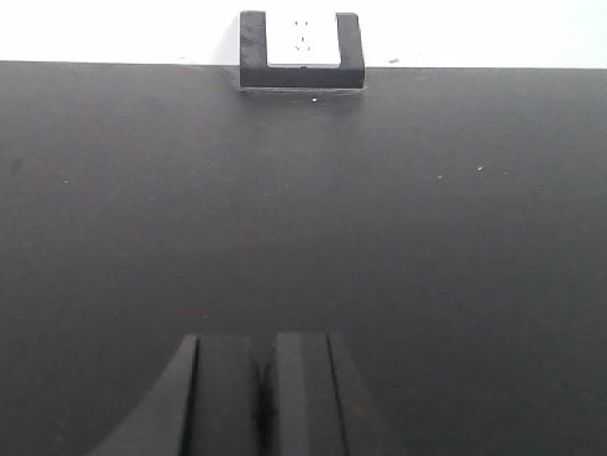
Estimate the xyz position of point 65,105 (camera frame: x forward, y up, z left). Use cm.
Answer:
(63.5, 12.9, 25.1)

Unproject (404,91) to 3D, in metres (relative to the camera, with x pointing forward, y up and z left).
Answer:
(0.734, 0.160, -0.117)

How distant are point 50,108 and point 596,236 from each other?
51.8 centimetres

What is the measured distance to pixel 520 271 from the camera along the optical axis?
42.7 cm

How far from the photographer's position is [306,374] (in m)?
0.102

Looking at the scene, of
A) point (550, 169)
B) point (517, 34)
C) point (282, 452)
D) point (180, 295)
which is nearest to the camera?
point (282, 452)

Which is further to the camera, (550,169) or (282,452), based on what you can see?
(550,169)

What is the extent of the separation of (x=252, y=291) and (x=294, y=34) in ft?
1.446

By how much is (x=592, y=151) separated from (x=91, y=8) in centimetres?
57.9

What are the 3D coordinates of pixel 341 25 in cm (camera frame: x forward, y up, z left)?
(75.0, 24.5, -4.6)

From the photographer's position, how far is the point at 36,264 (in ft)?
1.347

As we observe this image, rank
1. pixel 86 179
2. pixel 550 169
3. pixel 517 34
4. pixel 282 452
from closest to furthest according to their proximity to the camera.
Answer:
pixel 282 452
pixel 86 179
pixel 550 169
pixel 517 34

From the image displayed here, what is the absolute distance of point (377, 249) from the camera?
0.439 metres

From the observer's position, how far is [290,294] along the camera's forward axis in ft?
1.272

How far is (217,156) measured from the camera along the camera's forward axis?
55.6 cm

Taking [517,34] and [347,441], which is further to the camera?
[517,34]

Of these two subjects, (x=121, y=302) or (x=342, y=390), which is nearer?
(x=342, y=390)

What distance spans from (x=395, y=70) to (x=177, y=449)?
764 millimetres

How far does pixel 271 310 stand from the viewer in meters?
0.372

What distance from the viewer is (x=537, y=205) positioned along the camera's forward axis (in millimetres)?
510

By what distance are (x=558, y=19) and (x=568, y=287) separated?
522 millimetres

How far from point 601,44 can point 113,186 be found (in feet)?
2.218

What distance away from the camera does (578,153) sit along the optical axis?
0.607 meters
